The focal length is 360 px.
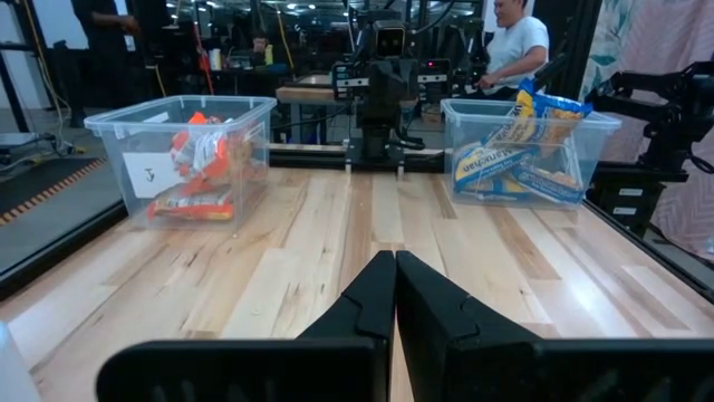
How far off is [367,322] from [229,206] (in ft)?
1.57

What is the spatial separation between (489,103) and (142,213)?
643mm

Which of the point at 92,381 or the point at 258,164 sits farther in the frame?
the point at 258,164

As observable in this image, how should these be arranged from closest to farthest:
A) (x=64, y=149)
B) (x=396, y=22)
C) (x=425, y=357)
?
1. (x=425, y=357)
2. (x=396, y=22)
3. (x=64, y=149)

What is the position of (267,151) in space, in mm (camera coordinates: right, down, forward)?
(-170, -96, 656)

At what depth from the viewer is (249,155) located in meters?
0.55

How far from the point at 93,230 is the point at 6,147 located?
4337mm

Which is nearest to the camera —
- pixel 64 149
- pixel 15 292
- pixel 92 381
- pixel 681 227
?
pixel 92 381

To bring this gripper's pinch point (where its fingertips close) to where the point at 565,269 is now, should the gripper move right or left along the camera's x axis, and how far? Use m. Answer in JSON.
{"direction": "right", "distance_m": 0.245}

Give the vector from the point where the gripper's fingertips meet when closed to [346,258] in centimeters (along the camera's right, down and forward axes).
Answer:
(-2.8, 5.0, 35.1)

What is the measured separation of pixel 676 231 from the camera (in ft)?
8.25

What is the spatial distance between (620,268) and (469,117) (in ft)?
0.95

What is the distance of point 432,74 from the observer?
1.951 ft

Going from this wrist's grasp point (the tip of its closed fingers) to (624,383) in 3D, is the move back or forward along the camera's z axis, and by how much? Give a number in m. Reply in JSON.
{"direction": "back", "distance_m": 0.074}

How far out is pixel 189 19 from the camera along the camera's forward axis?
392.9cm

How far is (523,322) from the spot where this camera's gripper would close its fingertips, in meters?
0.31

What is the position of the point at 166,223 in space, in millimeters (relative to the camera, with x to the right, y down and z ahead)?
(-267, 27, 494)

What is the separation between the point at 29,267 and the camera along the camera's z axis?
0.39 meters

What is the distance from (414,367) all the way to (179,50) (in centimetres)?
477.6

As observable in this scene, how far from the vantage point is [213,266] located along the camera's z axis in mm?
432

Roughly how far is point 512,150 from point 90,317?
59.4 centimetres

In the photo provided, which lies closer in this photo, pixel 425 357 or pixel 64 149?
pixel 425 357

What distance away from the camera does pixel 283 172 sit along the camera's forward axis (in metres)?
0.76

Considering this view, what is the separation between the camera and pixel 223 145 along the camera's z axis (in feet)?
1.48

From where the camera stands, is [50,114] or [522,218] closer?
[522,218]

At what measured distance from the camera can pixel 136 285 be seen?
392mm

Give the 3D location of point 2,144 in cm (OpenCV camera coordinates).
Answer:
(-349.3, -58.2, 349.2)
